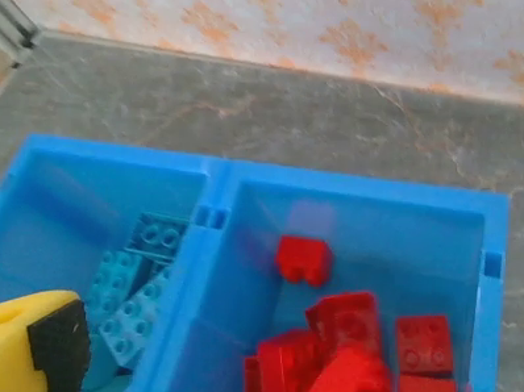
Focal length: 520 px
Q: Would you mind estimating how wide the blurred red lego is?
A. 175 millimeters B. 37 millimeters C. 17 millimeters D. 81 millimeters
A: B.
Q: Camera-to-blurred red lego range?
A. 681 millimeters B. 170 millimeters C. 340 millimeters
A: C.
